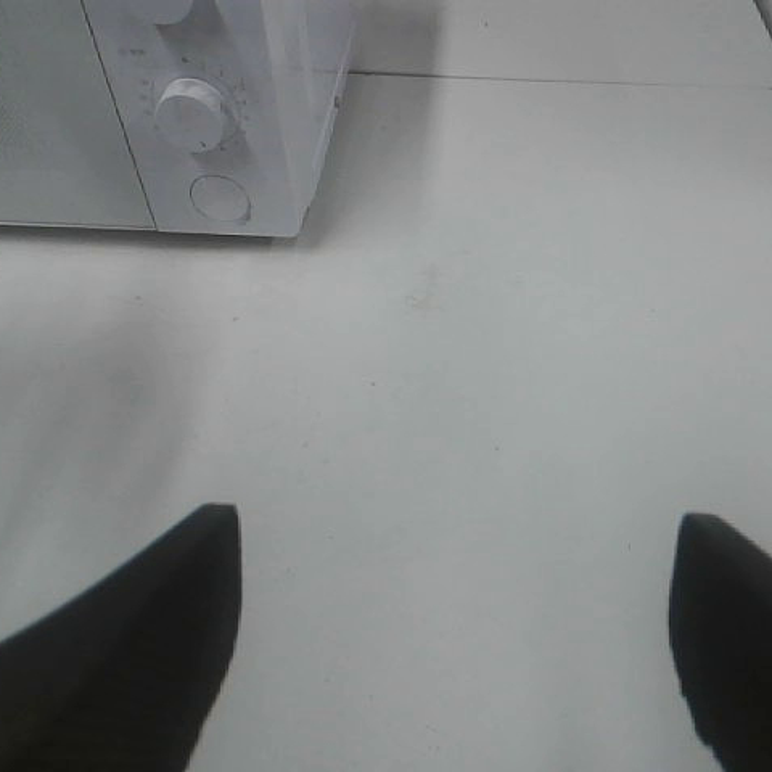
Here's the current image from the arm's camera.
the microwave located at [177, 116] L/R of the gripper:
Left.
TCP lateral offset to the round button located at [219, 200]:
0.14 m to the left.
sensor-to-microwave distance:
0.44 m.
the round button located at [219, 200] forward separation from the fingertips along the approach axis:
0.41 m.
the microwave vertical displacement from gripper boresight, wrist camera:
0.04 m up.
